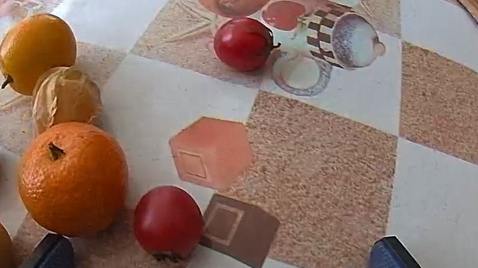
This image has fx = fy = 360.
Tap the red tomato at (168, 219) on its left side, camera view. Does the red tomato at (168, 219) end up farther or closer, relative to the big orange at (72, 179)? Farther.
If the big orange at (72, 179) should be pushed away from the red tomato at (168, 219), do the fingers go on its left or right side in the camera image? Right.
